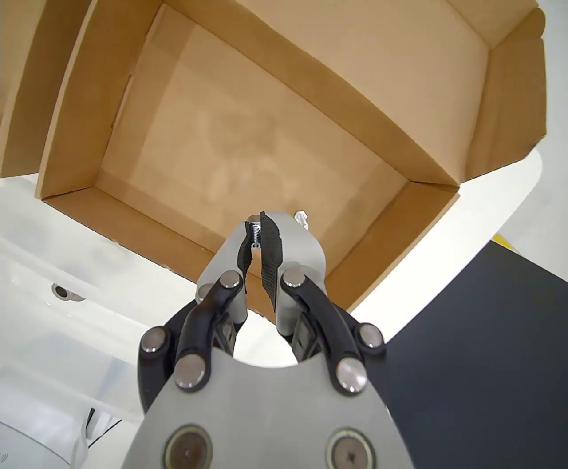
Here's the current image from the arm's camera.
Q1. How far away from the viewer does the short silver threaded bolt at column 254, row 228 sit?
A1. It's about 12.5 cm away.

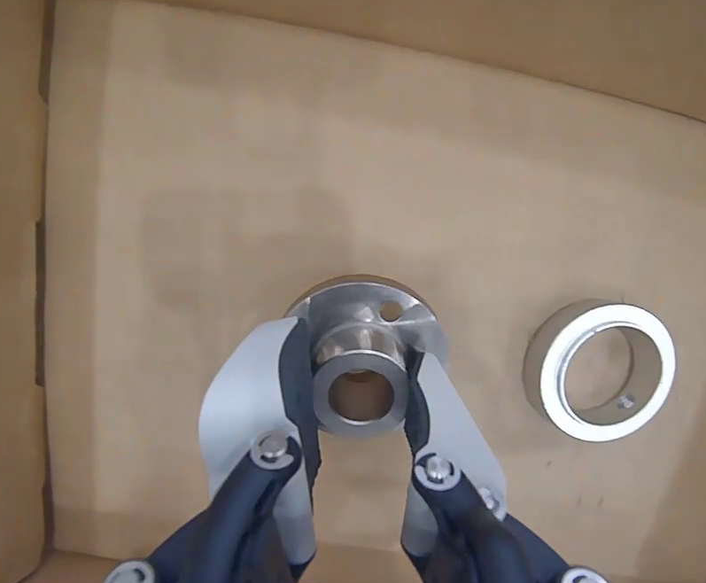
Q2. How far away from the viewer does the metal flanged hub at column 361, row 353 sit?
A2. It's about 12.4 cm away.

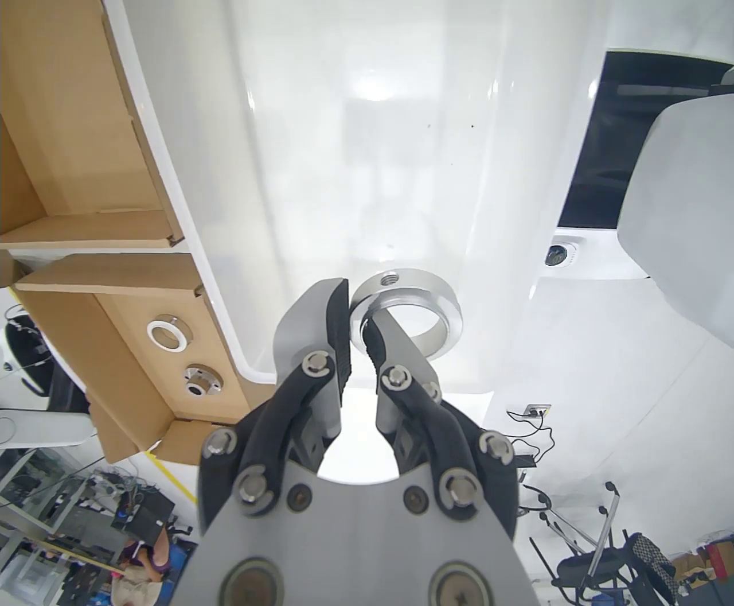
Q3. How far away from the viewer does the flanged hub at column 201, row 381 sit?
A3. It's about 36.5 cm away.

